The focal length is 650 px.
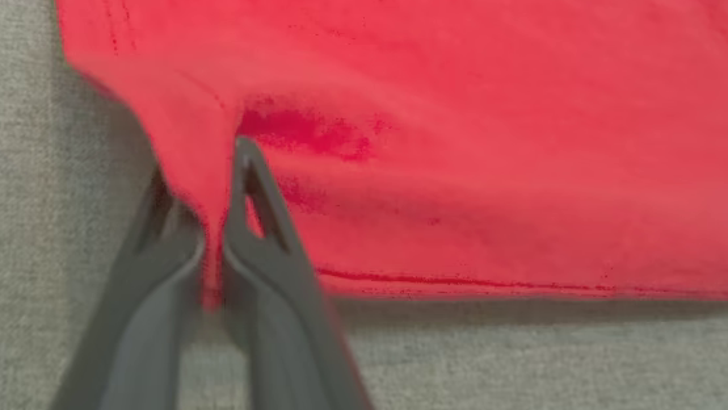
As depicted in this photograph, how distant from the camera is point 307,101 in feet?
0.511

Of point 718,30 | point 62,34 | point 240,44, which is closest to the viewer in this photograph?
point 62,34

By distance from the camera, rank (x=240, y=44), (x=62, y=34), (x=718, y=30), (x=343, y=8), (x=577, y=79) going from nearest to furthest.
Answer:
(x=62, y=34)
(x=240, y=44)
(x=343, y=8)
(x=577, y=79)
(x=718, y=30)

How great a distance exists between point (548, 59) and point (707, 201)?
0.203 ft

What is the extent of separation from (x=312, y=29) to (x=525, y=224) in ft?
0.251

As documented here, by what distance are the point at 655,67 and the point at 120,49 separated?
189 mm

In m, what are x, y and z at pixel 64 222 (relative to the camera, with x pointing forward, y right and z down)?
(0.126, -0.061, 0.005)

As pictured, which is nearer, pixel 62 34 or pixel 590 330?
pixel 62 34

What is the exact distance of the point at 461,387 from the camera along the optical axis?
0.162 metres

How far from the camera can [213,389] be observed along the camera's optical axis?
0.428 feet

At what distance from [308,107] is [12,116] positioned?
6.9 cm

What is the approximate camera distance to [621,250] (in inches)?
7.72

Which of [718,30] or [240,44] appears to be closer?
[240,44]

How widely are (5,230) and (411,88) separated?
0.391 feet

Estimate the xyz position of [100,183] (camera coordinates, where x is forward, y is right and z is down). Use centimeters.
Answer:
(13.3, -5.6, -0.4)

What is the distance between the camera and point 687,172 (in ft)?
0.760

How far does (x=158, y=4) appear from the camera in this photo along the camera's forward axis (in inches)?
6.26

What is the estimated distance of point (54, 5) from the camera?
5.63 inches

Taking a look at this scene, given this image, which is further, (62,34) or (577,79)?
(577,79)

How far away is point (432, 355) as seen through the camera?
161 millimetres

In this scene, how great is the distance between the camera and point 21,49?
134 mm

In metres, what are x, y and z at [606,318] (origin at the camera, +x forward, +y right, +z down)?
(0.194, 0.061, 0.029)

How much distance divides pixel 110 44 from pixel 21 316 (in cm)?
6.7
